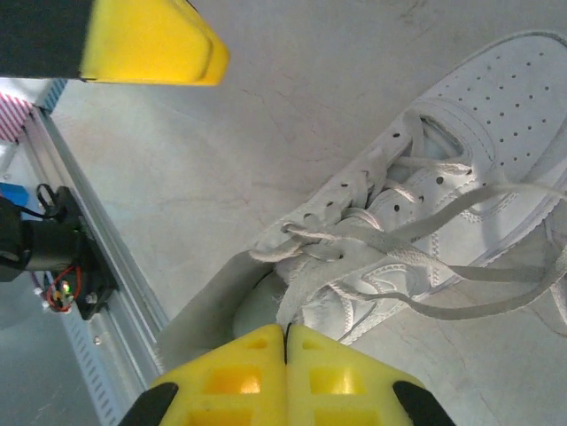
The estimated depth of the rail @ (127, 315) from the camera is 39.5 cm.
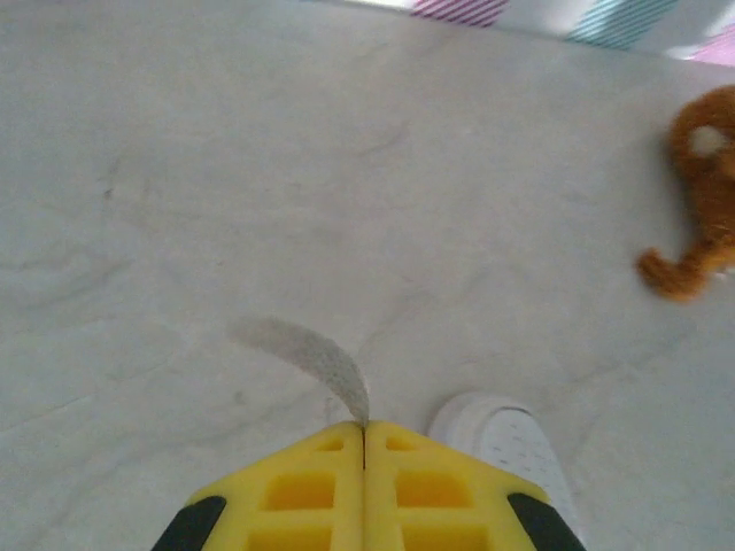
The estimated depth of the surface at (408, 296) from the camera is 33.2 cm.
